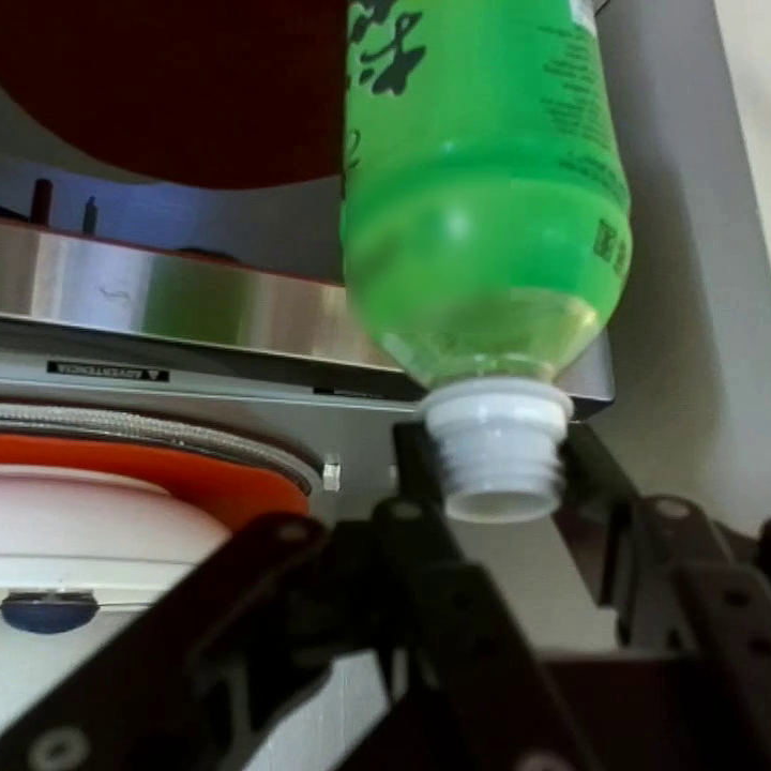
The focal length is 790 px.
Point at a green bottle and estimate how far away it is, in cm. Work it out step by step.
Position in the image: (488, 194)
Edges: (343, 261), (630, 261)
Apparent span = 630 - 343 = 287 px
True span ~ 6.1 cm
Depth = focal length * true span / apparent span = 790 * 6.1 / 287 = 16.8 cm
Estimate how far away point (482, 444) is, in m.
0.151
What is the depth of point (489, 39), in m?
0.164
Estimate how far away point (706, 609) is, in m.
0.095
